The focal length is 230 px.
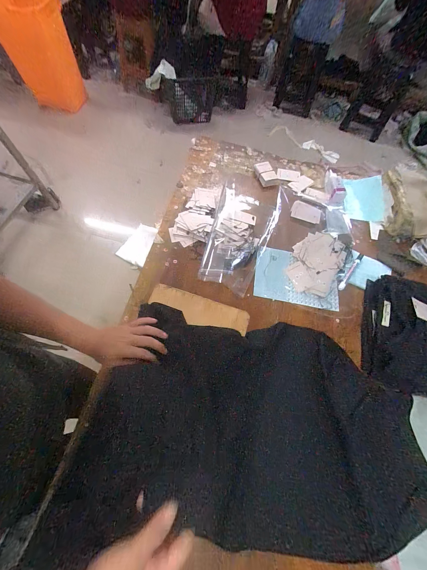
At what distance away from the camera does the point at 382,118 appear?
6.288 ft

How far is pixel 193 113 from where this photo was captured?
1.859 m

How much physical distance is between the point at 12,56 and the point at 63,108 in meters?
0.395

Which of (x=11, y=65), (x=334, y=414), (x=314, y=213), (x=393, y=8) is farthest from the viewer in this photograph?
(x=11, y=65)

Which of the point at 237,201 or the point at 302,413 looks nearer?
the point at 302,413

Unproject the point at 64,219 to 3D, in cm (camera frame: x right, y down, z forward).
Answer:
(-97.3, -42.8, 151.7)

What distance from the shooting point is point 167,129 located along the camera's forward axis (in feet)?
6.312

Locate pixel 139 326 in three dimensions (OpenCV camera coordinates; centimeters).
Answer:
(-14.8, 8.3, 46.3)

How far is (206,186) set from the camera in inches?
29.56

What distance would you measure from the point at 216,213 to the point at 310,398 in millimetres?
551

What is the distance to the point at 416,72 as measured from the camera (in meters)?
1.664

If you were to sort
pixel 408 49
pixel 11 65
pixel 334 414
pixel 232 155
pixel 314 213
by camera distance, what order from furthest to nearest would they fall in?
pixel 11 65 → pixel 408 49 → pixel 232 155 → pixel 314 213 → pixel 334 414

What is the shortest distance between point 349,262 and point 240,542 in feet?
2.192

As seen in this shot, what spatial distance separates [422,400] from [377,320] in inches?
8.03

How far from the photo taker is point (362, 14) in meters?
1.500

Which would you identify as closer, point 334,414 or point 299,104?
point 334,414

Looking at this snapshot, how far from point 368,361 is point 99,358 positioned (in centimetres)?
59.8

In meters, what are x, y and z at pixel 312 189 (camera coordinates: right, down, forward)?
(0.329, -0.314, 0.766)

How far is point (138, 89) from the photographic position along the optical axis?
1.963 m

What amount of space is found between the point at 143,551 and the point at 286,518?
309 mm

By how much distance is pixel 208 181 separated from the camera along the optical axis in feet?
2.508

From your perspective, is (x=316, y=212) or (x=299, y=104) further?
(x=299, y=104)

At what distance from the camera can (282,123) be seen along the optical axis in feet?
6.647
